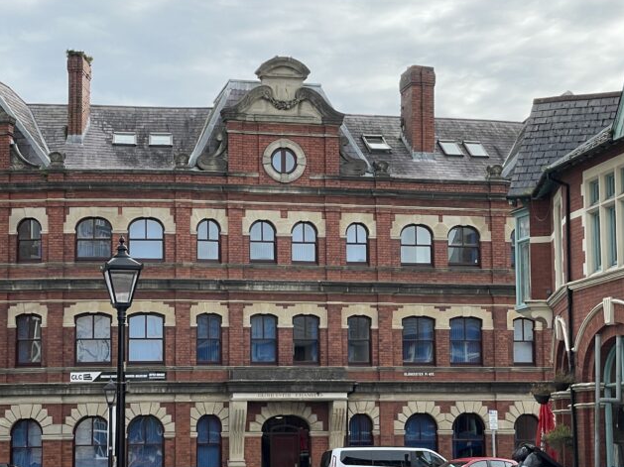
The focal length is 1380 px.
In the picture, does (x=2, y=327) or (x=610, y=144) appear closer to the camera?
(x=610, y=144)

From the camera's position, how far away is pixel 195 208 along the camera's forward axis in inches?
1936

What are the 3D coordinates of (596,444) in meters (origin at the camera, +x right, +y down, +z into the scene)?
(5.36, 3.98, 25.65)

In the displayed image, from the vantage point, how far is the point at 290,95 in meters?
49.9

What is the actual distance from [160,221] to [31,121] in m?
6.93

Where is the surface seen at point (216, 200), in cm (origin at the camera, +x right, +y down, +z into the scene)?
(-338, -116, 4934)

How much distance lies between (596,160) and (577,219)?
1724mm

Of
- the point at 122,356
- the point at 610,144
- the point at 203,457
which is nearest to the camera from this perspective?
the point at 122,356

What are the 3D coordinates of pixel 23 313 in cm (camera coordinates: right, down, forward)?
(-1005, 281, 4857)

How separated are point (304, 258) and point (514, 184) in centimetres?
1854

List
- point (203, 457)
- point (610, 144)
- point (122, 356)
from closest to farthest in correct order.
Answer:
point (122, 356)
point (610, 144)
point (203, 457)

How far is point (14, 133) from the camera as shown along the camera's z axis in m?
50.2

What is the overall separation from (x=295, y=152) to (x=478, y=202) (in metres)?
7.16

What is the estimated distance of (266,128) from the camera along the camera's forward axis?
4979 centimetres

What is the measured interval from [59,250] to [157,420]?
688 cm

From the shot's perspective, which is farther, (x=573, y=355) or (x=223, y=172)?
(x=223, y=172)

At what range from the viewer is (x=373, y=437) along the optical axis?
161ft

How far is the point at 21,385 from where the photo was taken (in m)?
47.7

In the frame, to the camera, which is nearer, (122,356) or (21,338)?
(122,356)

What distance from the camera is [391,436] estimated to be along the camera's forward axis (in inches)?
1937

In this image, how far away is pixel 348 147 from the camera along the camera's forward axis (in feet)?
170

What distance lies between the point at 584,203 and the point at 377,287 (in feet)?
68.5

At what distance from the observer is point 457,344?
50644 millimetres
